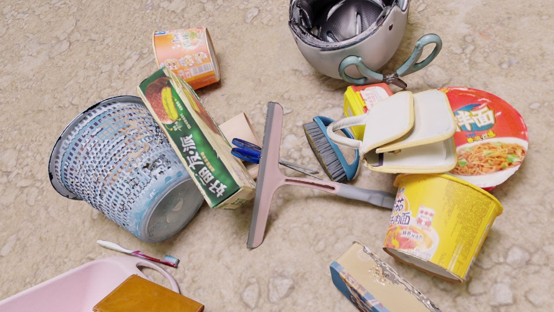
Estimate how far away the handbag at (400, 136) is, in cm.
56.4
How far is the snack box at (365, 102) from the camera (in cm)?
69.7
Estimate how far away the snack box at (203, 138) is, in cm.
65.3
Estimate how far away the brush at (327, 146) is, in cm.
69.3
